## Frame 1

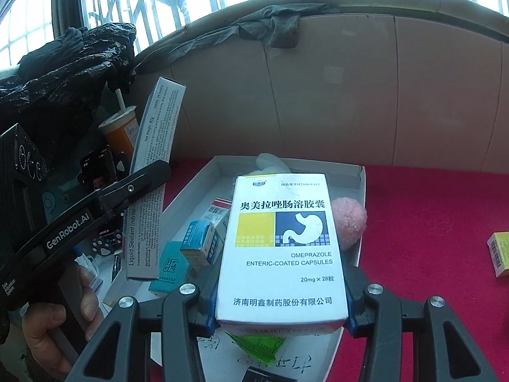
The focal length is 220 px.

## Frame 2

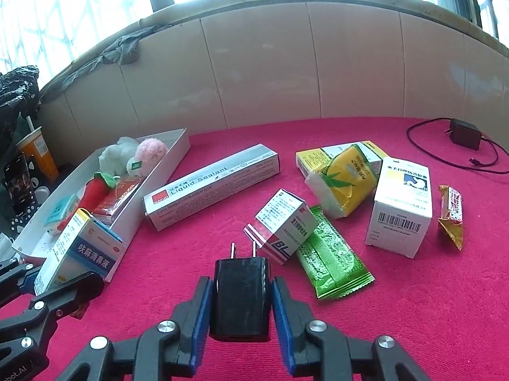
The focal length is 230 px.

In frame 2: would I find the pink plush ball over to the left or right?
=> left
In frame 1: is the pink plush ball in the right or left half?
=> right
